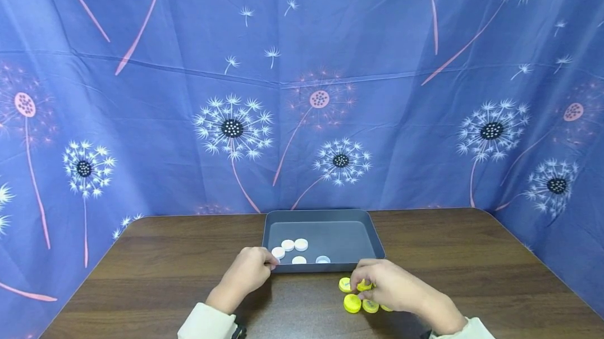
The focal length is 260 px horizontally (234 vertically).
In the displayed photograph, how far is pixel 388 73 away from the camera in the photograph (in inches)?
21.42

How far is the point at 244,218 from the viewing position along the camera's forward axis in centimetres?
71.8

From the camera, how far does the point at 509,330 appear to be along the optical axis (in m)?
0.459

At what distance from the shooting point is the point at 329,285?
54.4 cm

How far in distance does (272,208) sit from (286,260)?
0.644 ft

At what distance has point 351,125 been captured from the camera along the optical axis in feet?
2.003

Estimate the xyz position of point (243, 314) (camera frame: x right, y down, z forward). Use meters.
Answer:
(-0.110, 0.304, 0.487)

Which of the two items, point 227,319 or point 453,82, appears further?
point 453,82

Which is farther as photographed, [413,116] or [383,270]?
[413,116]

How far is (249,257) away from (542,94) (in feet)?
2.513

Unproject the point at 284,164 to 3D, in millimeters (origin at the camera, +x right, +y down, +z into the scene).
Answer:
(-46, -14, 661)

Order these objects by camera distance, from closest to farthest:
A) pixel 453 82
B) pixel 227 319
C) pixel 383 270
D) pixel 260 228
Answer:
pixel 227 319 → pixel 383 270 → pixel 453 82 → pixel 260 228

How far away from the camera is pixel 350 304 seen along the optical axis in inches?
19.30

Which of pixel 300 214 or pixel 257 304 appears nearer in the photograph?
pixel 257 304

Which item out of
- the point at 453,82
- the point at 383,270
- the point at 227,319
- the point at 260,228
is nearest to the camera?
the point at 227,319

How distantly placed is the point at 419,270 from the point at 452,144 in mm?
355

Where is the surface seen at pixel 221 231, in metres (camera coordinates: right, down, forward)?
(-0.213, 0.182, 0.681)

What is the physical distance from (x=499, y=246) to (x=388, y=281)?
43.0 cm

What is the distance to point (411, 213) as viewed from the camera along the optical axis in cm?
75.9

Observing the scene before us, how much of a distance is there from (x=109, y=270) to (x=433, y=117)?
83.5 cm

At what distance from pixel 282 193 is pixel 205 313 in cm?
37.9

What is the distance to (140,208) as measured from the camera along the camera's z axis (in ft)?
2.375

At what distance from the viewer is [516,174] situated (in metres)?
0.734
